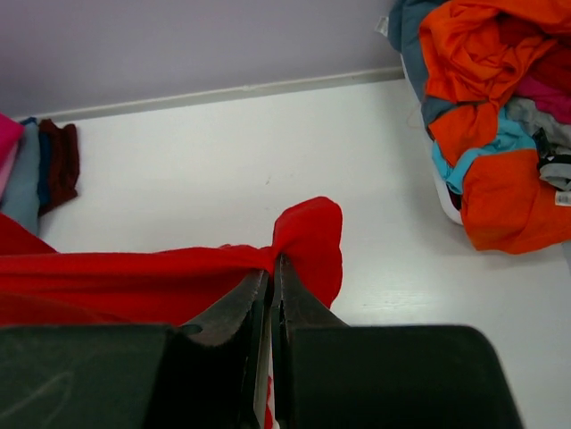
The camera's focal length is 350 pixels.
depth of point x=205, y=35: 0.595 m
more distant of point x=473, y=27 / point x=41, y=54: point x=41, y=54
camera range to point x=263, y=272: 0.122 m
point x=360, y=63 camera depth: 0.663 m
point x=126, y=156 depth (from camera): 0.693 m
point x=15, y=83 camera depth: 0.681 m
